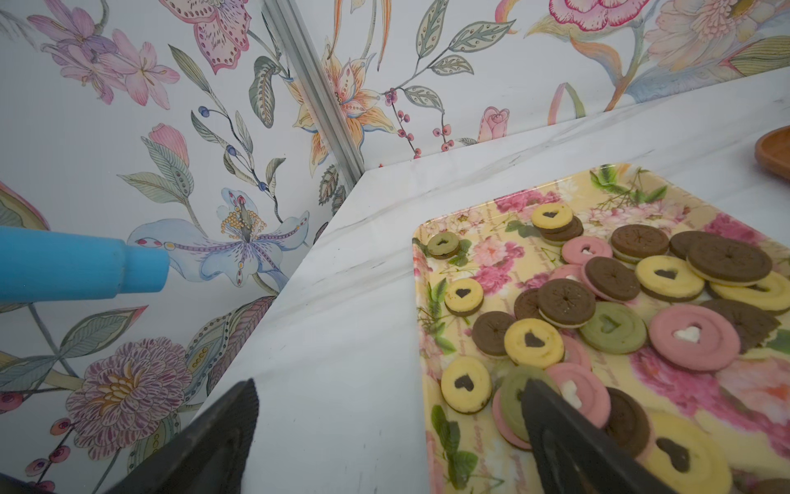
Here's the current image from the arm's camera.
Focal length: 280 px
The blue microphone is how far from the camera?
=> Roughly 5.7 inches from the viewpoint.
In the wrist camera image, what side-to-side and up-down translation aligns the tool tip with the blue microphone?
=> Shift 6.5 inches to the left and 0.5 inches up.
